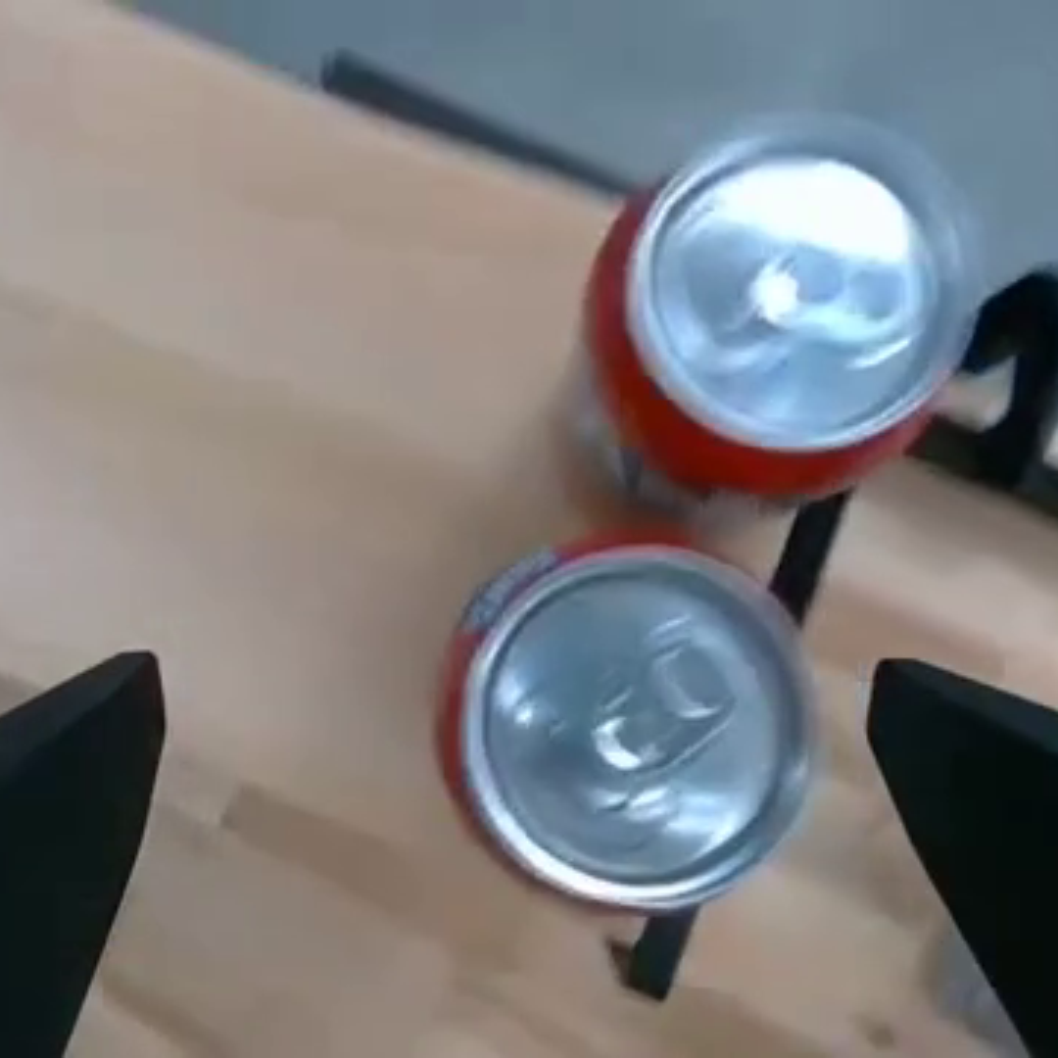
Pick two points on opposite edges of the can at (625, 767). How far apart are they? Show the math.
Real size ≈ 5.7 cm
Endpoints: (625, 533), (625, 906)
Size in pixels = 906 - 533 = 373 px
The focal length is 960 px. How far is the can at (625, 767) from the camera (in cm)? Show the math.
Distance from the camera = focal length × real size / size in pixels = 960 × 5.7 / 373 = 14.7 cm
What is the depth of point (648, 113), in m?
1.221
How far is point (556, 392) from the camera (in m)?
0.276
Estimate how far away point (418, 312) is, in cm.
28.1
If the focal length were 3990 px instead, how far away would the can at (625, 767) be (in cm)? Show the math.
Distance from the camera = focal length × real size / size in pixels = 3990 × 5.7 / 373 = 61.0 cm
